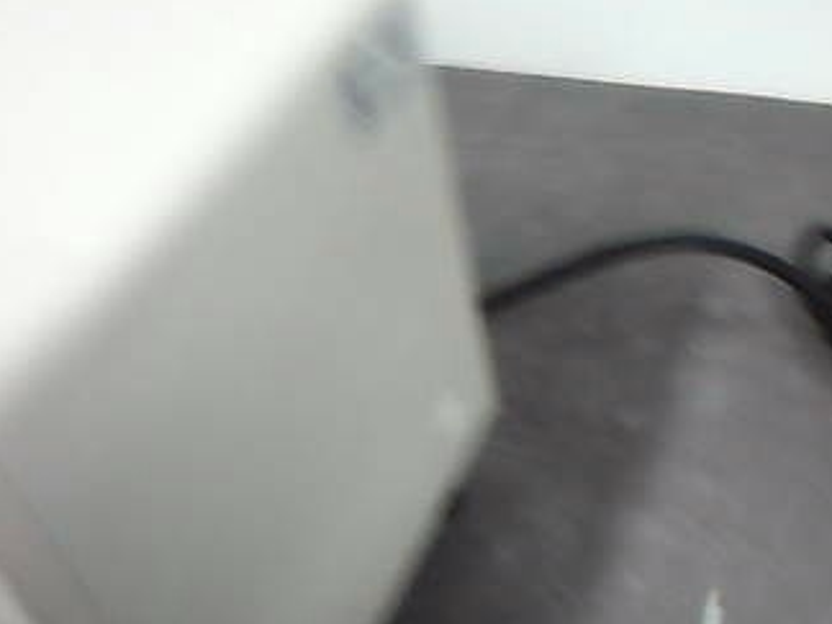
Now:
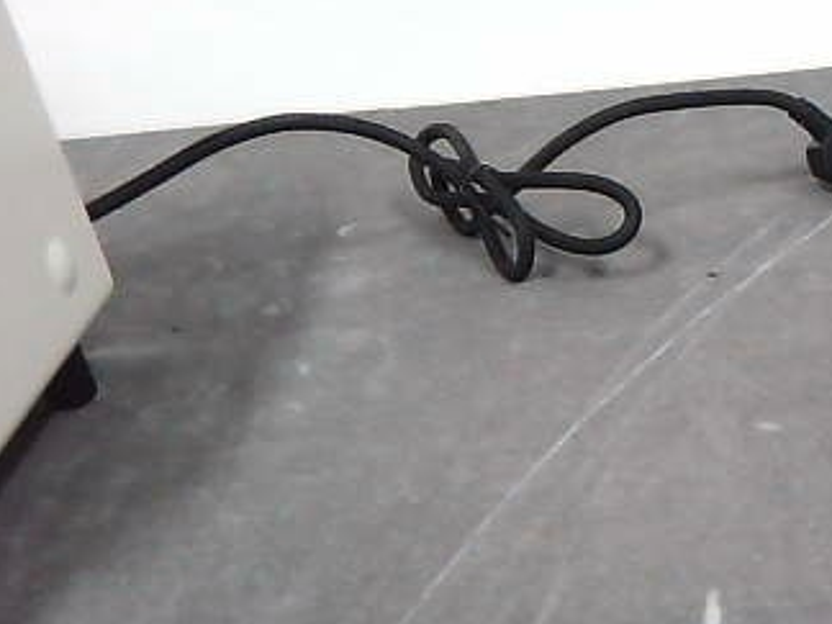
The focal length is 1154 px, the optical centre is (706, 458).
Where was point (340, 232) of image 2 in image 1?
[712, 307]
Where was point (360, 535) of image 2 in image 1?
out of view
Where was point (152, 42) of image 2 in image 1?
out of view
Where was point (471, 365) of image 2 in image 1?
[816, 574]
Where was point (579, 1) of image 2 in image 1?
out of view
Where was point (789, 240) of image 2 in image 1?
out of view
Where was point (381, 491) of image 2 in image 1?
out of view
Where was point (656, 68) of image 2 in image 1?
out of view
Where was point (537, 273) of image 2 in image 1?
out of view
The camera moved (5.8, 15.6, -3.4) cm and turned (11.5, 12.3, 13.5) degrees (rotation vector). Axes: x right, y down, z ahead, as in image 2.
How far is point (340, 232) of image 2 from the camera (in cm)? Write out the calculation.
Match in image 1: (712, 307)
Lens distortion: small
With the camera's turn undone = (712, 307) rotated by (-11.5, -12.3, -13.5) degrees = (454, 570)
Disparity in y = 570 − 232 = 338 px
Pixels from centre = 570 − 458 = 112 px
Depth = (focal length × move down − pixels from centre × move ahead) / disparity = (1154 × 15.6 − 112 × (-3.4)) / 338 = (18002.4 − (-380.8)) / 338 = 18383.2 / 338 = 54.4 cm
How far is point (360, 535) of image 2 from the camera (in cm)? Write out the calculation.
Match in image 1: out of view, so can't triangulate
Depth by eye ≈ 34.7 cm
